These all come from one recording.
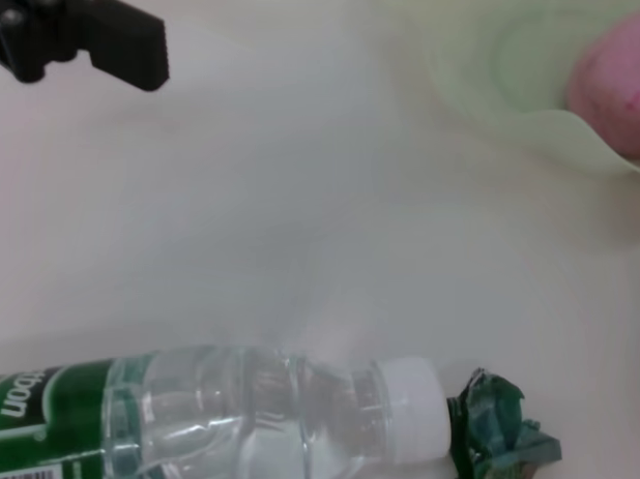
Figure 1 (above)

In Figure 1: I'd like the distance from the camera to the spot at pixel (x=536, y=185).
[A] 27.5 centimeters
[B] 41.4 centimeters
A
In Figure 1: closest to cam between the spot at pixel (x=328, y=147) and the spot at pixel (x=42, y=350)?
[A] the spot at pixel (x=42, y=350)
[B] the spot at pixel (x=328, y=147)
A
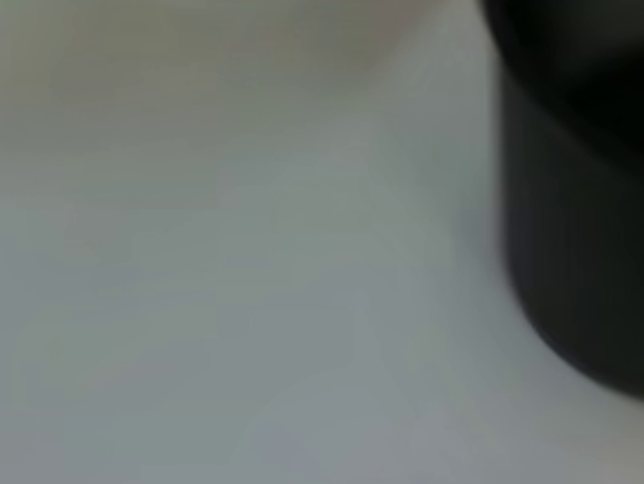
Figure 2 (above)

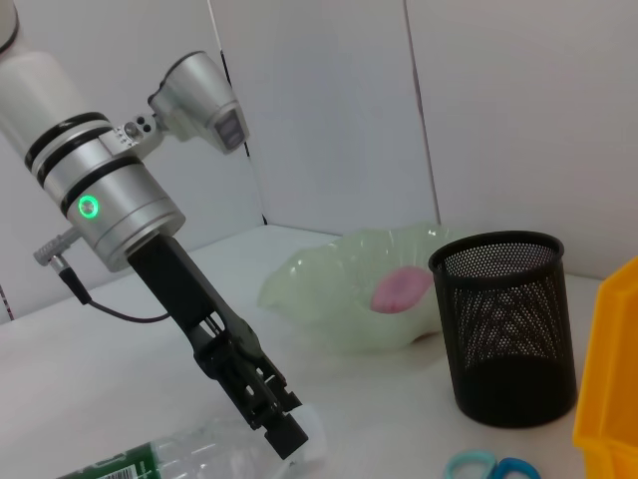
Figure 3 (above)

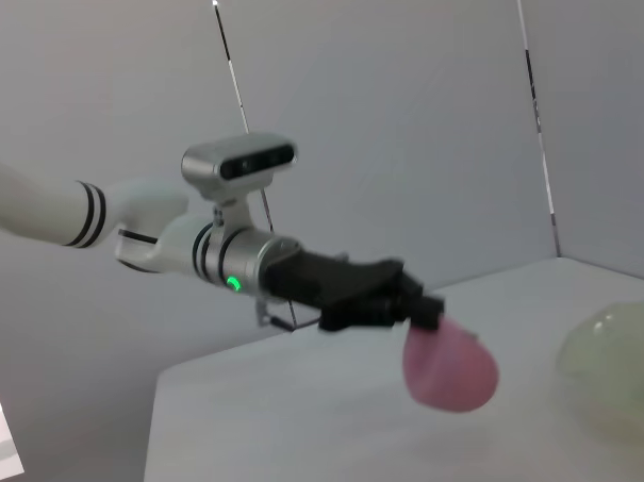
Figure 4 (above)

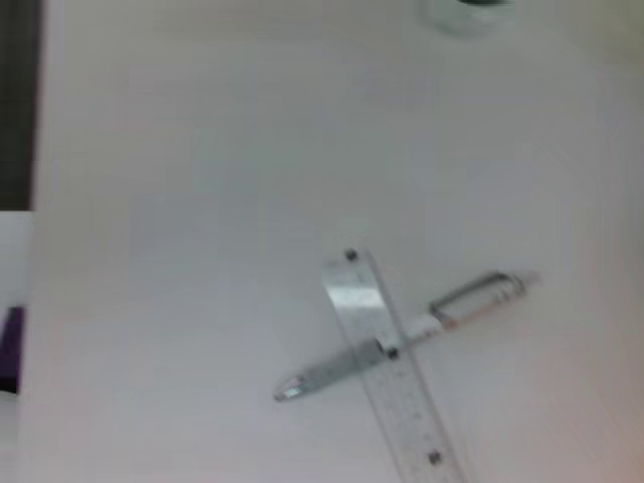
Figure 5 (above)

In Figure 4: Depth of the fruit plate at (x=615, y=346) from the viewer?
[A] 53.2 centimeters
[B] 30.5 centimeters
A
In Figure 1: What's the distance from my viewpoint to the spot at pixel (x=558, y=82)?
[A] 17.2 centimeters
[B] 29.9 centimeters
B
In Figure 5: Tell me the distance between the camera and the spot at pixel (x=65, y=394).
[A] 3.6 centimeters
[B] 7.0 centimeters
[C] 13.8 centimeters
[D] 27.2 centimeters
D
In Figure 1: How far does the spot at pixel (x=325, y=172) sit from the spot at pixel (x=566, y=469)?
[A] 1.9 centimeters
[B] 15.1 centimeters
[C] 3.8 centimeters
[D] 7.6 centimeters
B
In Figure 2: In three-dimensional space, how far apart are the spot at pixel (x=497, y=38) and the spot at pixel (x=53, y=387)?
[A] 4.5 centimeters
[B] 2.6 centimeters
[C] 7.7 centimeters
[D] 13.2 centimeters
D
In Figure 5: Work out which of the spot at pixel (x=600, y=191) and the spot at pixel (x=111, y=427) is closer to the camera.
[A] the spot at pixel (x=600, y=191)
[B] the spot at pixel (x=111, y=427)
B
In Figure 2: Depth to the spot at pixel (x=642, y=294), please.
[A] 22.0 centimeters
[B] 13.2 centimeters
A
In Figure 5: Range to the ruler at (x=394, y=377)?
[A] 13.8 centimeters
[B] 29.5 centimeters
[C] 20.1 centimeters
B
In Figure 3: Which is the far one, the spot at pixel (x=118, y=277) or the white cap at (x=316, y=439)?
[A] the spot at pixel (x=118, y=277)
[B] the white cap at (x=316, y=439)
A
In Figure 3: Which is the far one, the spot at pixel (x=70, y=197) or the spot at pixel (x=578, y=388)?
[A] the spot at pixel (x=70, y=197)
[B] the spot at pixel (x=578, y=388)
B
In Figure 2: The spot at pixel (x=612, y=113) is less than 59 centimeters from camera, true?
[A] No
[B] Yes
B
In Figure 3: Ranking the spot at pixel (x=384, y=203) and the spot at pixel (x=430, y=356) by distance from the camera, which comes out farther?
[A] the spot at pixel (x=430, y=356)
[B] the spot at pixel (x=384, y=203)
B
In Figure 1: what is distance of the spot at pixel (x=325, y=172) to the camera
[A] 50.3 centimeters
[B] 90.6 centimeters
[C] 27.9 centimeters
C
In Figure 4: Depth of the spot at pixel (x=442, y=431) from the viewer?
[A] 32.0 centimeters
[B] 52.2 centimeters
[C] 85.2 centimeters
B
